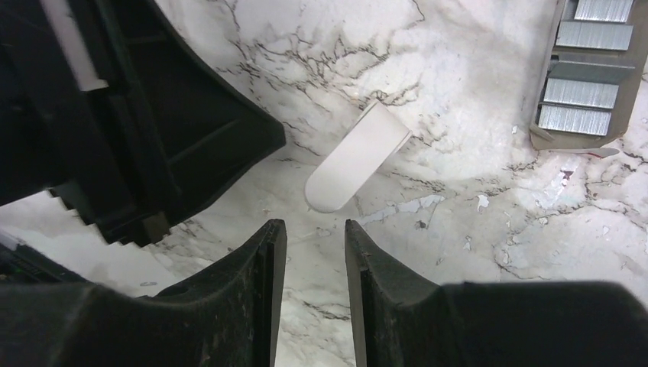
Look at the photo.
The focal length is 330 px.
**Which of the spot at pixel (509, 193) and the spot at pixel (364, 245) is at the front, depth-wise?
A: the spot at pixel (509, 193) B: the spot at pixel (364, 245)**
B

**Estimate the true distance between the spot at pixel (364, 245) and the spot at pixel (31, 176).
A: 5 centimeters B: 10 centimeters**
B

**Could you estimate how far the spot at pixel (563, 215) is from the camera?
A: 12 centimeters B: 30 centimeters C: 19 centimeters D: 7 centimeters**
C

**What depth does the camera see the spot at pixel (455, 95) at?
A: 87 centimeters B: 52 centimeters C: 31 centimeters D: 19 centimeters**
D

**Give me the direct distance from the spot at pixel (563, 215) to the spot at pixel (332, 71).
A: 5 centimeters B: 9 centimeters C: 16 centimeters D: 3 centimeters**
C

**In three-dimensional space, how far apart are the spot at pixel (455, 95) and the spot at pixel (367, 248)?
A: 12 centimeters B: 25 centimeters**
A

